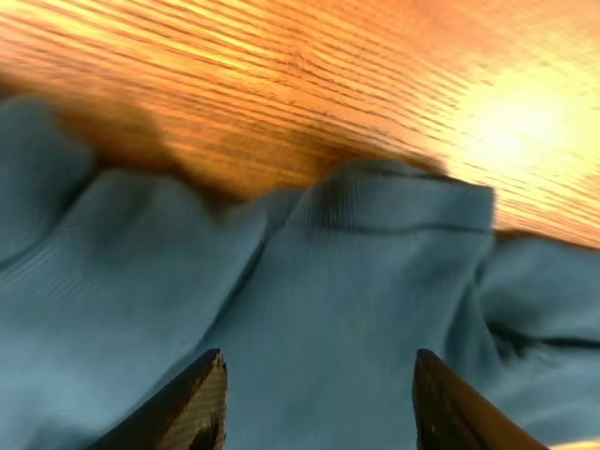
pixel column 345, row 94 distance from viewpoint: 0.15 m
pixel column 46, row 400 depth from viewpoint: 0.15 m
estimated 3D distance, pixel column 389, row 315 to pixel column 193, row 288: 0.09 m
depth to pixel column 88, row 128: 0.13 m
pixel column 46, row 400 ↔ pixel column 88, row 128 distance: 0.10 m
pixel column 480, row 233 vs pixel column 193, row 288 farther: pixel column 480, row 233
distance from camera to pixel column 389, row 315: 0.18 m
